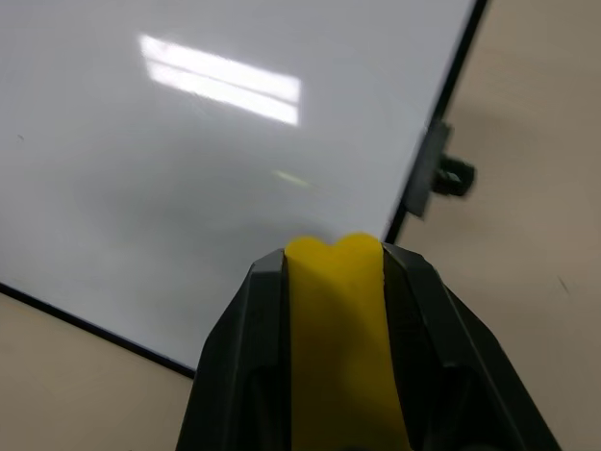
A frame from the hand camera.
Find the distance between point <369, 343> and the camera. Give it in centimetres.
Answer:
8.6 centimetres or so.
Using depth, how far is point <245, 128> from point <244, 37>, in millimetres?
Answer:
Looks like 31 millimetres.
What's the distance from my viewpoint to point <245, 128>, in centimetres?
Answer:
That's 12.8 centimetres.
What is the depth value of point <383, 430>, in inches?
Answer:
Somewhere near 3.2 inches.
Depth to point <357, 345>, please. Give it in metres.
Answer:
It's 0.087 metres away.
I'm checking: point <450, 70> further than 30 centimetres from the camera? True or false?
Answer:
false
